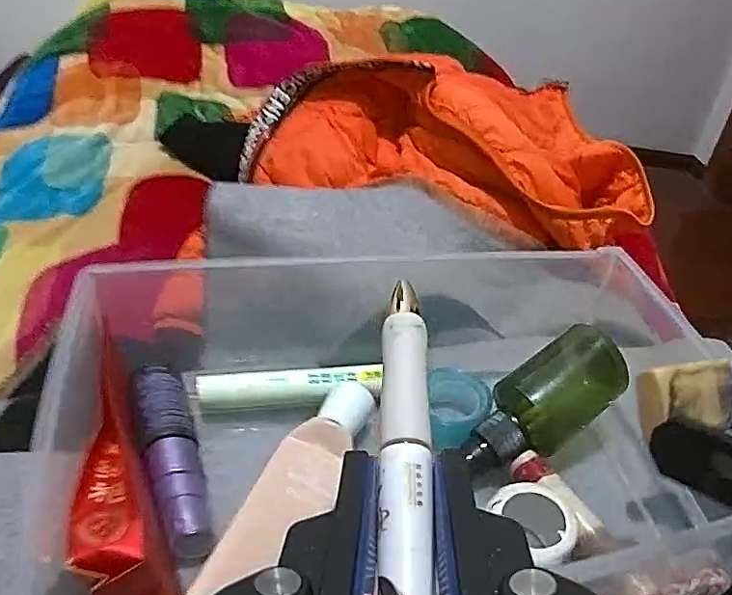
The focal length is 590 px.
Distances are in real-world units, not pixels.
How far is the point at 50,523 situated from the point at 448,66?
64.3 cm

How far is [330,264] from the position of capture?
253 mm

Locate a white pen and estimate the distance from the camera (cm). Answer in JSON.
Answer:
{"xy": [404, 518], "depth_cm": 10.4}

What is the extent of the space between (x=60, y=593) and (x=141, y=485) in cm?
6.1

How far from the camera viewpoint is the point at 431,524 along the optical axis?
0.343 ft

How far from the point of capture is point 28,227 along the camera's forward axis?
0.486 meters

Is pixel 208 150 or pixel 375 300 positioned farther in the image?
pixel 208 150

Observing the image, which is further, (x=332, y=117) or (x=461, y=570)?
(x=332, y=117)

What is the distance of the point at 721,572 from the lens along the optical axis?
18.2 centimetres

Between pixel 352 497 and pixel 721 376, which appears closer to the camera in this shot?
pixel 352 497

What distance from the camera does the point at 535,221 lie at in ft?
1.530

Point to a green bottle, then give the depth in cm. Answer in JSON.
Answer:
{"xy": [558, 388], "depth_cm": 24.8}

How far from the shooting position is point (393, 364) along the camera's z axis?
0.453ft

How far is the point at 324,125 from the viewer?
0.491 m

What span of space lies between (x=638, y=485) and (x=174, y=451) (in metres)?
0.213

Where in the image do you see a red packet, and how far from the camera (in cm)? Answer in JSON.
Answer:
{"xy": [112, 518], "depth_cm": 15.9}

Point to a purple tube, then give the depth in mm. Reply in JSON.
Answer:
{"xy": [173, 460], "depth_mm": 219}

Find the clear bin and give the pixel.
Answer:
(255, 277)

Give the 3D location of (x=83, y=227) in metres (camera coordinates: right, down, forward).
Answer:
(-0.257, -0.065, 0.493)

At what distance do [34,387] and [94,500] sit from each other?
0.770 feet

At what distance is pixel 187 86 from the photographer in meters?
0.686

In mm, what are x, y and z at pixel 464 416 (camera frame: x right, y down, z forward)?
(43, 53, 258)
